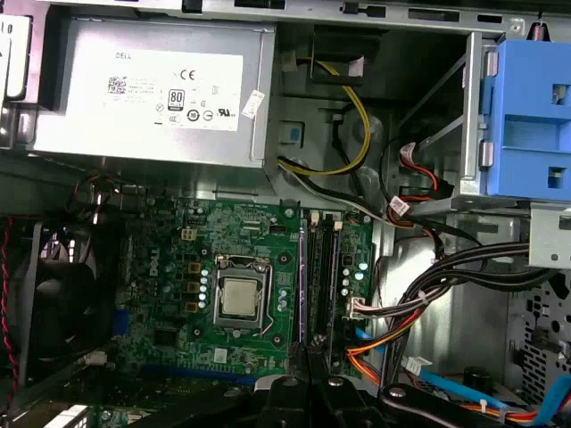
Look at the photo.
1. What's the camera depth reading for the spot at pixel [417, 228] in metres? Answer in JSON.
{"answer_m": 0.341}
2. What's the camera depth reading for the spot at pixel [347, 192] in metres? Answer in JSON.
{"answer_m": 0.340}
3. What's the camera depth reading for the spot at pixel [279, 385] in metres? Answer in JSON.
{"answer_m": 0.108}
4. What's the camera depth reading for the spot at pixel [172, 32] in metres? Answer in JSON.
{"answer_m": 0.196}
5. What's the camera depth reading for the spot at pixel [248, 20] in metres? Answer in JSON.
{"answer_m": 0.195}
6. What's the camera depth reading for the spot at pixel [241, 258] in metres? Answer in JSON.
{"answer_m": 0.330}
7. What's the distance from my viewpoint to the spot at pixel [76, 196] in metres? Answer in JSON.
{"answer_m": 0.260}
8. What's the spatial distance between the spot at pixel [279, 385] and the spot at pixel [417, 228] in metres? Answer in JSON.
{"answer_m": 0.270}
